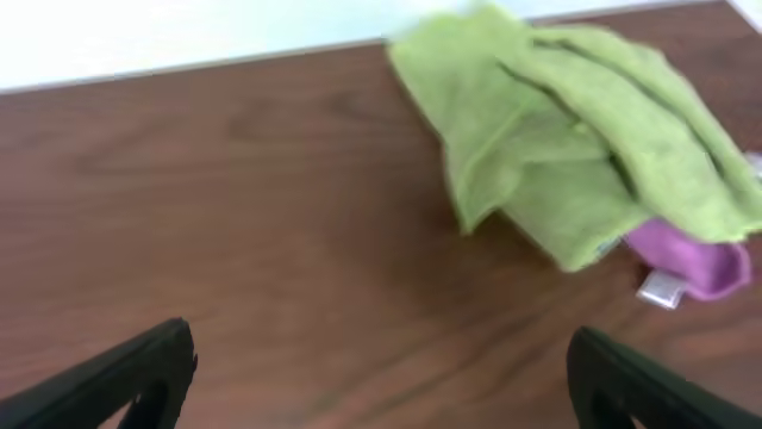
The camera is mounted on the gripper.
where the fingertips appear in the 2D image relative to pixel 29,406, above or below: Above.
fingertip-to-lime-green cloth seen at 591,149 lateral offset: 0.143 meters right.
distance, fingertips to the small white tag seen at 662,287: 0.259 meters.
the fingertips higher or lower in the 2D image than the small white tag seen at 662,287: Lower.
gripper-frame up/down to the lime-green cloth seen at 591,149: 0.002 meters up.
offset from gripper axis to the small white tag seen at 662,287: 0.195 meters right; 0.085 meters down.
